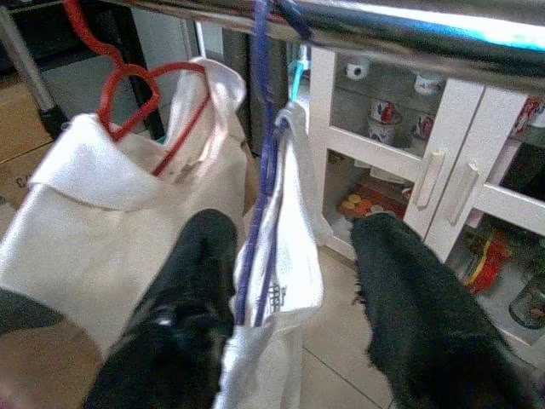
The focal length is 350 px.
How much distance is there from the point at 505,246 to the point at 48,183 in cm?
91.6

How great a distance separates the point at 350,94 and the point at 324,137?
0.393 feet

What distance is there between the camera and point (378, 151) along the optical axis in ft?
2.568

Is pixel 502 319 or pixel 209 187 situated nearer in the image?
pixel 209 187

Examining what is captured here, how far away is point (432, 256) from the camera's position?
0.251 ft

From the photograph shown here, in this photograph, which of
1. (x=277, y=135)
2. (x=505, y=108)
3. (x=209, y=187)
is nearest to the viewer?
(x=277, y=135)

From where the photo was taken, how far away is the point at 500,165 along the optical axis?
637 mm

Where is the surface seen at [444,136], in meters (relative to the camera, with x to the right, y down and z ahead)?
(0.337, -0.123, 0.655)

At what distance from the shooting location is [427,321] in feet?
0.204

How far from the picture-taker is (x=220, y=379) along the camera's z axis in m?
0.070

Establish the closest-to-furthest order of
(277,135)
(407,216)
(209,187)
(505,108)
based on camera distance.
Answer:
(277,135), (209,187), (505,108), (407,216)

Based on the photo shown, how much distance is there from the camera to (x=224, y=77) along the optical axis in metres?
0.292

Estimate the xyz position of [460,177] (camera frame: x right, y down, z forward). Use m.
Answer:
(0.379, -0.046, 0.678)

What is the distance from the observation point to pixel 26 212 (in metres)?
0.196

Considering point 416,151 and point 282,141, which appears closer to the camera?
point 282,141

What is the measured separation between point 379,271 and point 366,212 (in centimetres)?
105.0

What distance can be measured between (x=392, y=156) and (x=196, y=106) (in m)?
0.578

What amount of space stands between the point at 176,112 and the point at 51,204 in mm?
127

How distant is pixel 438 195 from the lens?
2.391 ft

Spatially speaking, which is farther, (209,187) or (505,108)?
(505,108)

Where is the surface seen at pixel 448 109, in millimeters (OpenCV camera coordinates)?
(328, -168, 626)

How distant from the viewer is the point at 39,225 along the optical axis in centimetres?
20.1

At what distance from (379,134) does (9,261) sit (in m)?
0.852
